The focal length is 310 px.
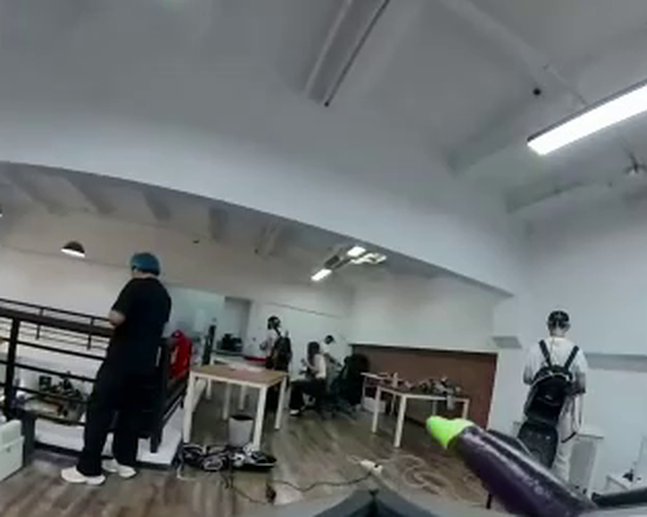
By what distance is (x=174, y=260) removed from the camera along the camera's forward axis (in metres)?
5.909

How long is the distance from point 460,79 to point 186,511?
12.805 feet

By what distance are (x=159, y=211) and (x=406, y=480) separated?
19.988ft

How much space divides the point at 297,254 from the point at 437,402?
3.924m

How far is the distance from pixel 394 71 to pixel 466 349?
389.6cm

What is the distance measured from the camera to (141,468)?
1875mm

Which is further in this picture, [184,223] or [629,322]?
[184,223]

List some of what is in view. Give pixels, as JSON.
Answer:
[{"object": "eggplant", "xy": [516, 474]}]

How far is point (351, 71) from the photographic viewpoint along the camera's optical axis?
2724 millimetres

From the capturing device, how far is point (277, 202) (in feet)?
9.291

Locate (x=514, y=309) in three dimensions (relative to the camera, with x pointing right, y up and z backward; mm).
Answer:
(2383, -558, -3425)

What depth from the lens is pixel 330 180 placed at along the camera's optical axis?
3047 millimetres

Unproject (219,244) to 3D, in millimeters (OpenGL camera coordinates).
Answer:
(-2016, 317, -6165)

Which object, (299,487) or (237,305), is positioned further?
(237,305)

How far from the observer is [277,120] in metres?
3.028

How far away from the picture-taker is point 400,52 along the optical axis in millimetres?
2536

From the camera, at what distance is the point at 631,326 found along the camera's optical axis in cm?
213.9
